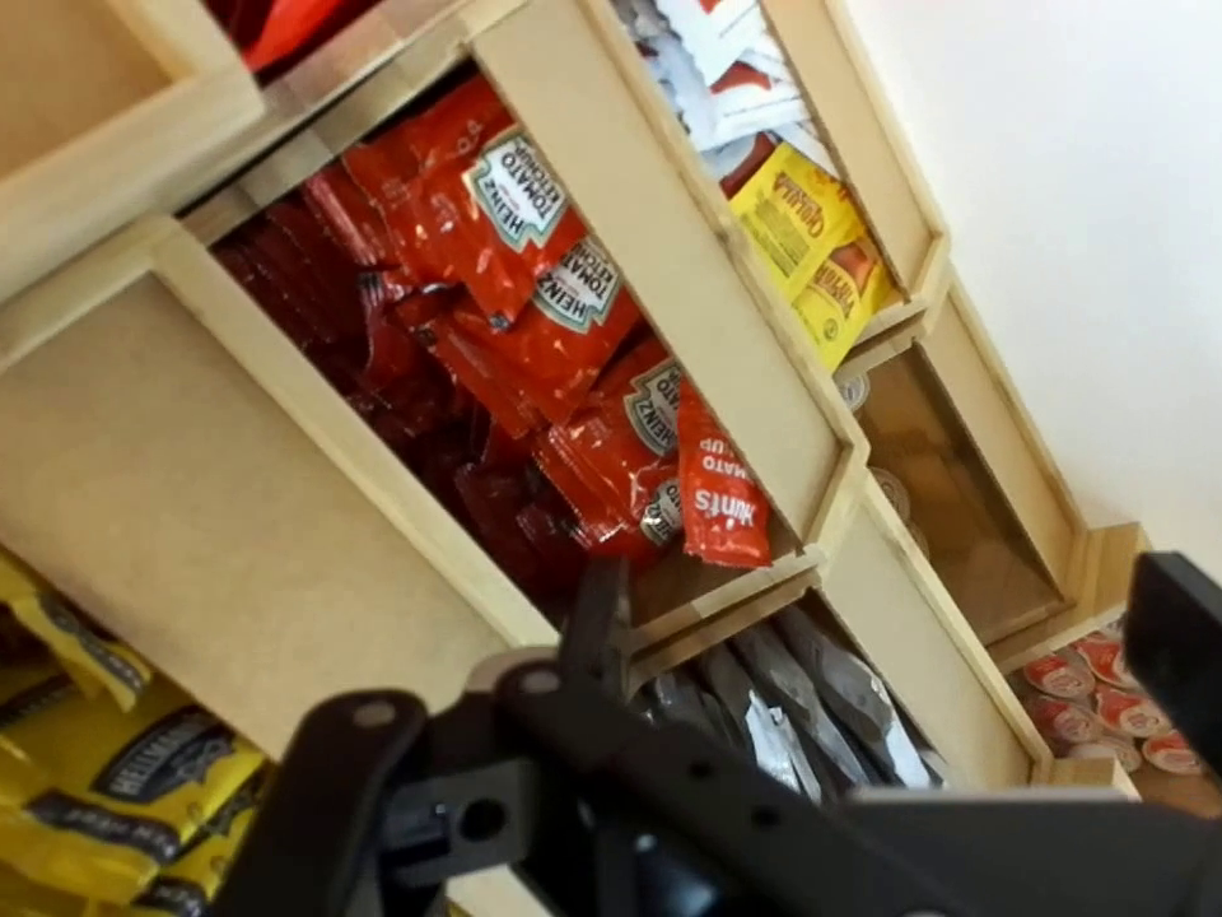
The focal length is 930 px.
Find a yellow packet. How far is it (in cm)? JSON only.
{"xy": [796, 222], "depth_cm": 30.5}
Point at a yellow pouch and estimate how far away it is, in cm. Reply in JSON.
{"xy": [96, 782], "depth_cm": 11.5}
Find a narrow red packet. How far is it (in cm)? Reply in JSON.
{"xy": [719, 490], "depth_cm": 24.3}
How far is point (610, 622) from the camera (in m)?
0.13
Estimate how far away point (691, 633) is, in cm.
27.9
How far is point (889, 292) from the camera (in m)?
0.34
